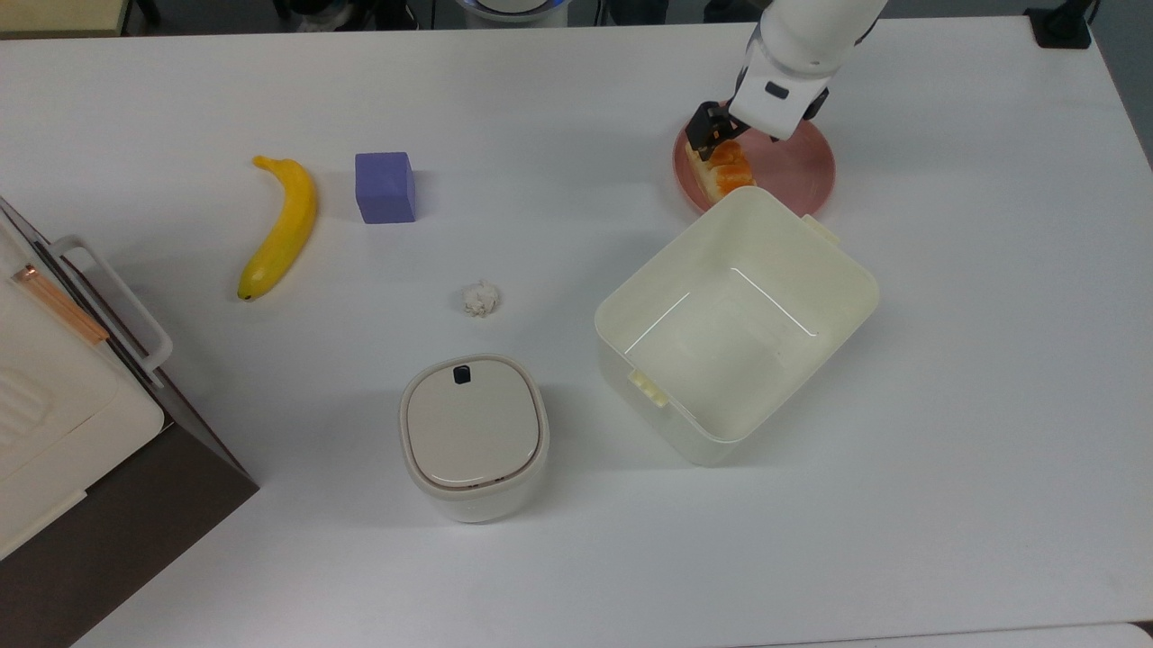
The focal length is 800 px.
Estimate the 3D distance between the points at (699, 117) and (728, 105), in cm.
3.2
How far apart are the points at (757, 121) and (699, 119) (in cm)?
12.6
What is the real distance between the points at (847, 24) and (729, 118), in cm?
20.7
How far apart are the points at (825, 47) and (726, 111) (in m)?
0.171
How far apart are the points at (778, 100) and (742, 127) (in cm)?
12.4
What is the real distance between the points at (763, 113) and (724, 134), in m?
0.140
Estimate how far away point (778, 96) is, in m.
0.740
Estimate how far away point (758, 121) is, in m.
0.744
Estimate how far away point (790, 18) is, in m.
0.679
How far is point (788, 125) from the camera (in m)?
0.742
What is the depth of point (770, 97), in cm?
74.1
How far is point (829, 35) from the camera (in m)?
0.670
